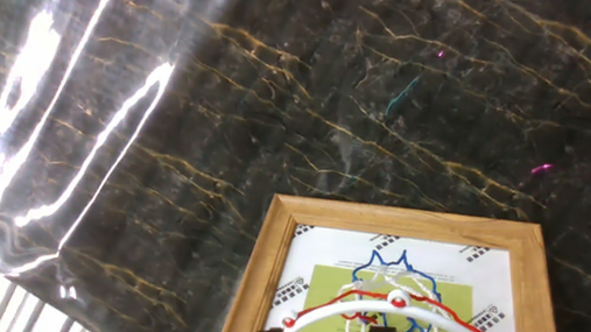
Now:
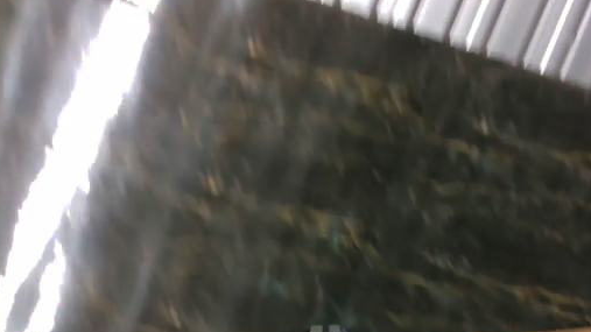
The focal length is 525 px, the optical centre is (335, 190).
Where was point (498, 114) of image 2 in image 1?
out of view
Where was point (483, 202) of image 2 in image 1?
[437, 57]
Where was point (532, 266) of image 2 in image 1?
[473, 141]
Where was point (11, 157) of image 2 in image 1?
out of view
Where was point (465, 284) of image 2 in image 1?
[396, 146]
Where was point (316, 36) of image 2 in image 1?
out of view
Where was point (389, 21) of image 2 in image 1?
out of view
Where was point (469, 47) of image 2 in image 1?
out of view
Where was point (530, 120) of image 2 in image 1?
out of view
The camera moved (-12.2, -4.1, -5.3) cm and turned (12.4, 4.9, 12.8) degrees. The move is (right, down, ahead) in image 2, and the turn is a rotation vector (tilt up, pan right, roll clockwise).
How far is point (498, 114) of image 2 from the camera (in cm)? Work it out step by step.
Same point in image 1: out of view, so can't triangulate
Depth ≈ 54.7 cm
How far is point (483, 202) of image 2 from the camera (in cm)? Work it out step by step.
Same point in image 1: (437, 57)
Lens distortion: small
With the camera's turn undone = (437, 57) rotated by (-12.4, -4.9, -12.8) degrees = (371, 160)
Parallax in x = 371 − 483 = -112 px
Pixels from centre = 371 − 335 = 36 px
Depth = (focal length × move right − pixels from centre × move ahead) / parallax = (525 × (-12.2) − 36 × (-5.3)) / (-112) = (-6405 − (-190.8)) / (-112) = -6214.2 / (-112) = 55.5 cm
